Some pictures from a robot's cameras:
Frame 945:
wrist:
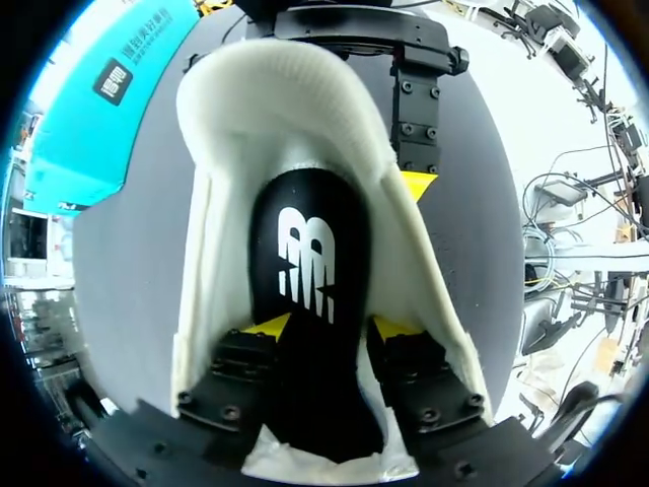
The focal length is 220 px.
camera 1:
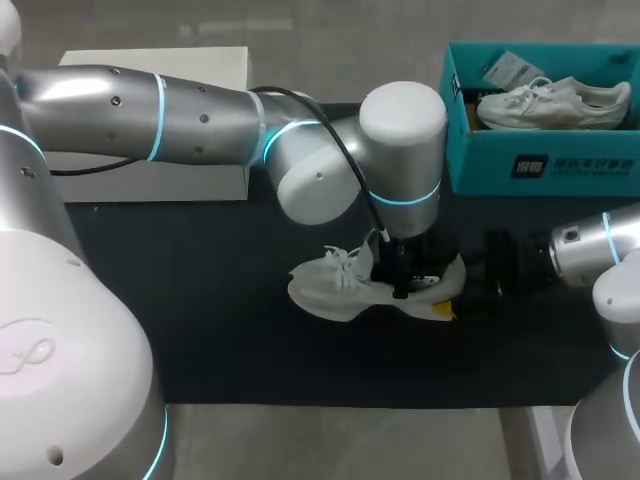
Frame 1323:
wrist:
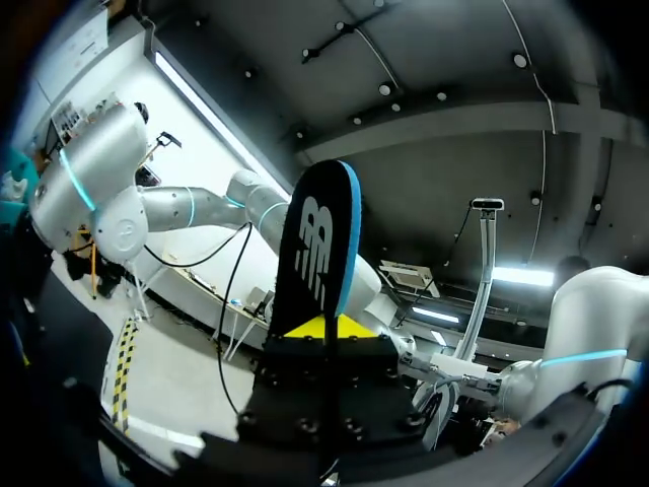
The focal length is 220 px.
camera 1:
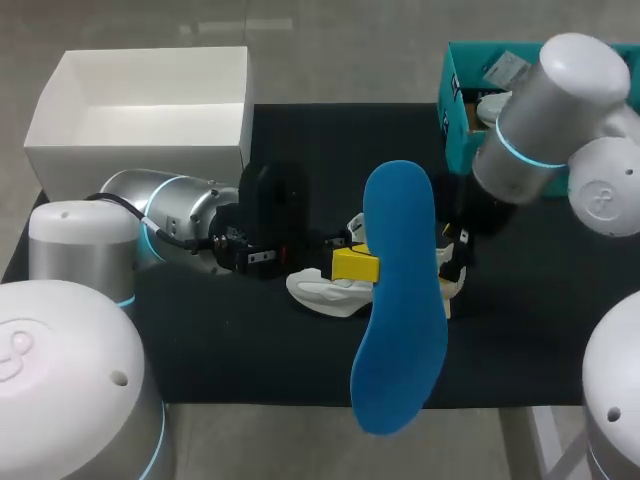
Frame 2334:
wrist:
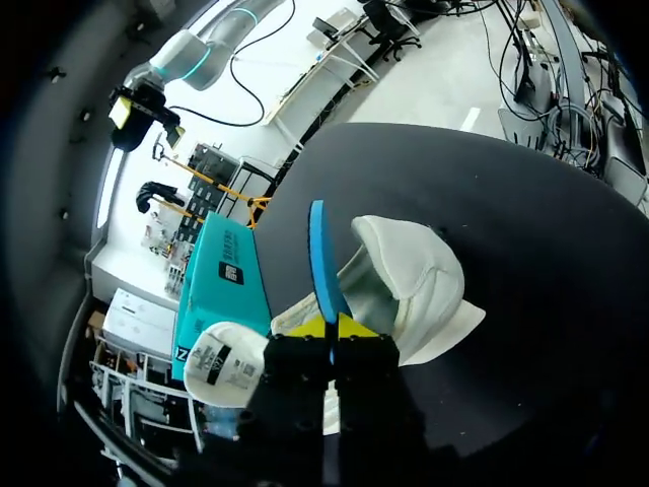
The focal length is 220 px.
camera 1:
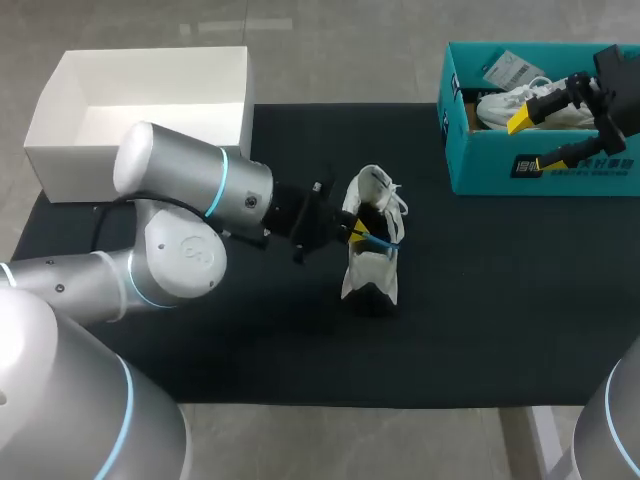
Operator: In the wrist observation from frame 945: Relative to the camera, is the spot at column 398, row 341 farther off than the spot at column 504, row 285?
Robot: no
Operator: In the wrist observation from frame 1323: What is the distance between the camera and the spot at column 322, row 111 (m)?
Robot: 2.472
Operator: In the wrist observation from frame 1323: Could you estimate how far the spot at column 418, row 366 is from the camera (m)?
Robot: 0.429
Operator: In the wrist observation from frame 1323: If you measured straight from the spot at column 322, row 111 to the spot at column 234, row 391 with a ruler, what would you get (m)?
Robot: 3.512
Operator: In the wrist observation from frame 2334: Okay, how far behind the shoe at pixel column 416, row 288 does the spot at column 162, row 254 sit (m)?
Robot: 2.615
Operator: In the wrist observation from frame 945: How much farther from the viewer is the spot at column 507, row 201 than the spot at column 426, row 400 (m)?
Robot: 0.085
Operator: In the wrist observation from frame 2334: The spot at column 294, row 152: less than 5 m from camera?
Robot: yes
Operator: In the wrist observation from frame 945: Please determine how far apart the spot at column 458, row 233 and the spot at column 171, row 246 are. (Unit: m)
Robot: 0.229
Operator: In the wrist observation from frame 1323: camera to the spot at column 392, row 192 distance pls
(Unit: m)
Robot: 3.050
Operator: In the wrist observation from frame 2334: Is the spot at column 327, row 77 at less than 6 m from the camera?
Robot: yes
